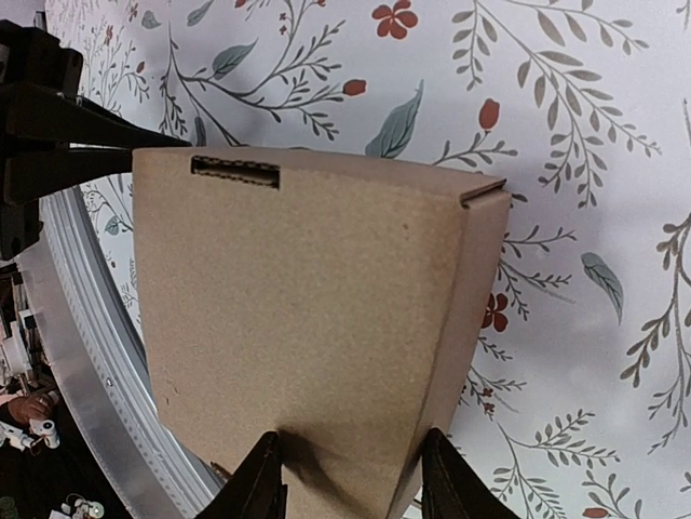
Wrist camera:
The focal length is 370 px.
> Looking at this frame, how far are the fingertips from the paper box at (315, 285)? I need it in centimeters.
5.2
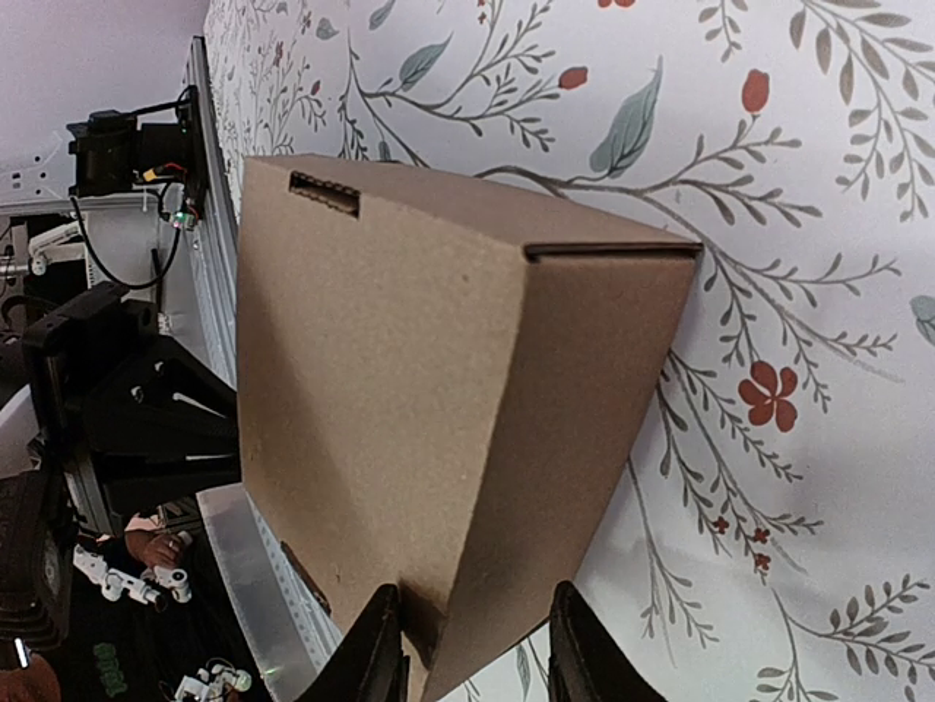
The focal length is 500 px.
> Looking at this frame, how far are the fingertips from the box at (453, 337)? I need it in centimeters.
6.0
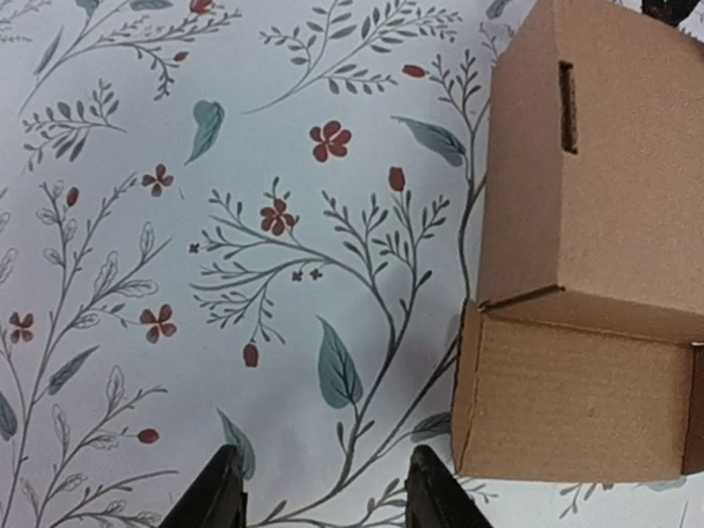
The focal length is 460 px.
> Looking at this frame, how far are the fingertips from the paper box at (622, 230)? I need it in centimeters.
9.4
